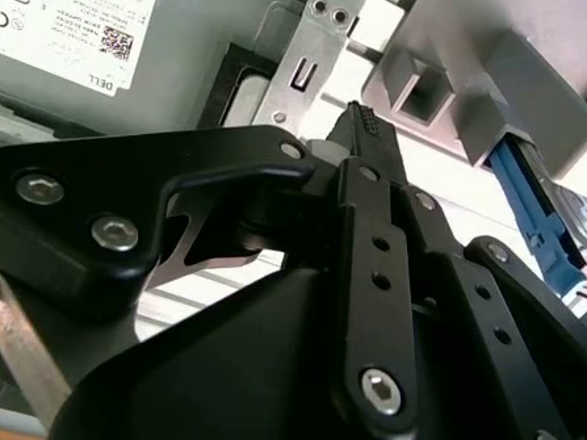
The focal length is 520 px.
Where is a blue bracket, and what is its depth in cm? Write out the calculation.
Location: (541, 227)
Edges: (520, 229), (553, 212)
Size in pixels = √((553 − 520)² + (229 − 212)²) = 37 px
Actual size ≈ 1.9 cm
Distance from the camera = focal length × actual size / size in pixels = 520 × 1.9 / 37 = 26.7 cm
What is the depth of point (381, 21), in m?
0.33
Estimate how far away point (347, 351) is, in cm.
6.7
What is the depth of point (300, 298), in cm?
8.3
